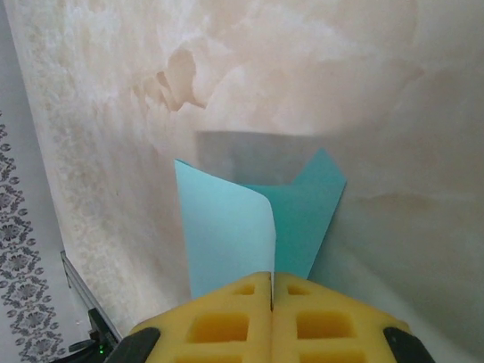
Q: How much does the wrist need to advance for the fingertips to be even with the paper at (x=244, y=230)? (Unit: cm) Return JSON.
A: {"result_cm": 1.7}
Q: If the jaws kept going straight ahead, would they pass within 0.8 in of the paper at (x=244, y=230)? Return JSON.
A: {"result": true}
